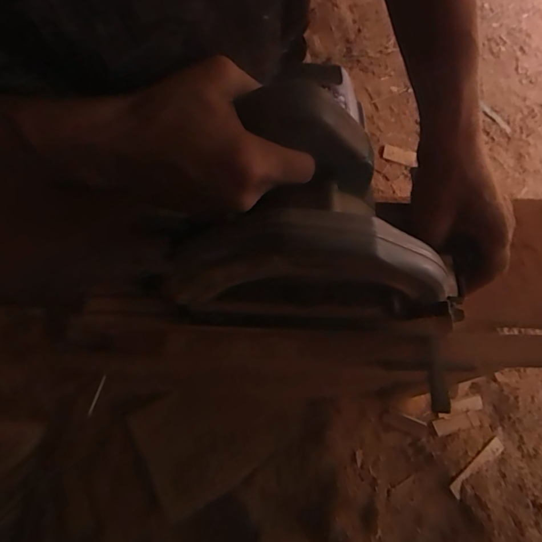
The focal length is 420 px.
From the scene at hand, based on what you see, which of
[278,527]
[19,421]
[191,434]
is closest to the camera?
[278,527]

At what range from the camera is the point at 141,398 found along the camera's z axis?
1002mm

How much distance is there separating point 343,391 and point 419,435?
19.1 cm

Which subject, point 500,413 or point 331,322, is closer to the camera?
point 331,322

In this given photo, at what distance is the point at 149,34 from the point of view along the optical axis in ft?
0.745

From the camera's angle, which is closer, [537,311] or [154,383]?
[537,311]

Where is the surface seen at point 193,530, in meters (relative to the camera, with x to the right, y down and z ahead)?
(-0.158, 0.530, 0.852)

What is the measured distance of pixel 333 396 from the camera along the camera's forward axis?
0.994 metres

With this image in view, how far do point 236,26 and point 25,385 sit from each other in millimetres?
1249

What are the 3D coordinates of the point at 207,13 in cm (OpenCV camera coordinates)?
(-3.5, -14.2, 23.0)

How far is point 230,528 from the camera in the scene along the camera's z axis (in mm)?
857

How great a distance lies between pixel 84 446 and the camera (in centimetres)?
97.4

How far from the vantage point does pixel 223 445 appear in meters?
0.954

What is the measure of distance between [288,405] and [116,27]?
2.950ft

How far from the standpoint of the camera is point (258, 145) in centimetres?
25.4

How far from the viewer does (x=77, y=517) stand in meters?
0.903

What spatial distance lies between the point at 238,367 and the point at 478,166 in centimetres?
83.4

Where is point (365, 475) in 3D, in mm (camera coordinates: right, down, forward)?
(202, 438, 893)

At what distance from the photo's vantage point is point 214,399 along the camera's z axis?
1.011 metres

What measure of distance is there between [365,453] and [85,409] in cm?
66.9

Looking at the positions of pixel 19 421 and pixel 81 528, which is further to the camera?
pixel 19 421

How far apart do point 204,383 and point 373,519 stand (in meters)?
0.472

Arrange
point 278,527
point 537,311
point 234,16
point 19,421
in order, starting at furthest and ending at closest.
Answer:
point 19,421 → point 278,527 → point 537,311 → point 234,16
